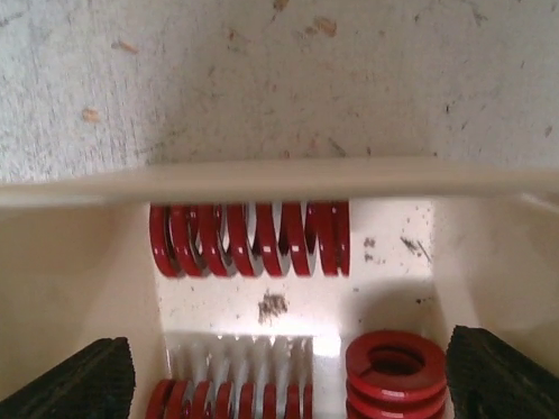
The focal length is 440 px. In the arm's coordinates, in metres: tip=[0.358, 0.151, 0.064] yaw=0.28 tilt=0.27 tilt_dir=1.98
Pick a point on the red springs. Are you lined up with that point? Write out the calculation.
Red springs: pixel (249, 239)
Spot straight below the gripper: (288, 276)
Gap right in the picture ~ -0.009 m
Gap up in the picture ~ 0.019 m
Picture right, in the arm's axes = (cos(yaw), sin(yaw)) = (cos(0.28), sin(0.28)) = (0.961, 0.276)
Picture up, in the arm's axes = (-sin(yaw), cos(yaw)) = (-0.276, 0.961)
Move = gap right * picture right + gap up * picture up = -0.009 * (0.961, 0.276) + 0.019 * (-0.276, 0.961) = (-0.014, 0.016) m
Goal = tip + move = (0.358, 0.151) + (-0.014, 0.016) = (0.344, 0.167) m
Length of the move = sqrt((-0.014)**2 + 0.016**2) = 0.021 m
Lined up (within 0.02 m)? 0.021 >= 0.02, so no
